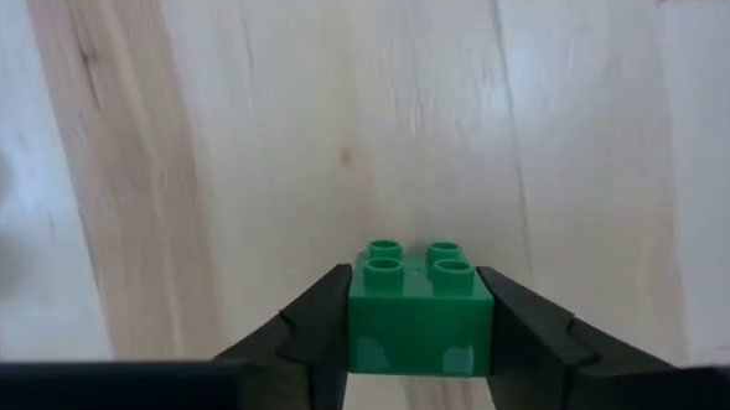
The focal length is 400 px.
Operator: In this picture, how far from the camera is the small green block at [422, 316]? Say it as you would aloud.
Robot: nine centimetres
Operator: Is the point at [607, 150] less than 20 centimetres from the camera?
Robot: yes
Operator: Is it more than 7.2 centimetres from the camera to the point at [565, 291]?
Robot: yes
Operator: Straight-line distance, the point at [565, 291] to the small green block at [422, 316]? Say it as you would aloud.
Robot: six centimetres
